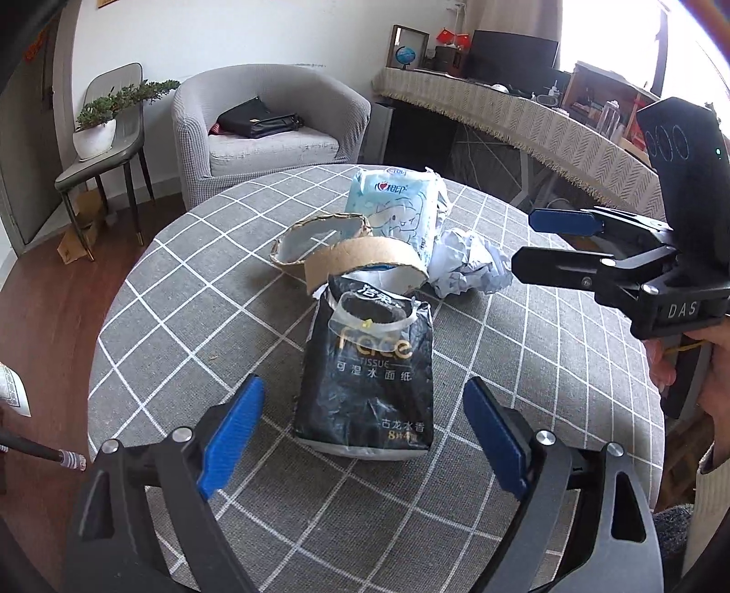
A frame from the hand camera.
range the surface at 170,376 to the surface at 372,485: 11.0 cm
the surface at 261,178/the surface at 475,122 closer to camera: the surface at 261,178
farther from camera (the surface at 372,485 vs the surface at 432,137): the surface at 432,137
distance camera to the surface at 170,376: 11.5 cm
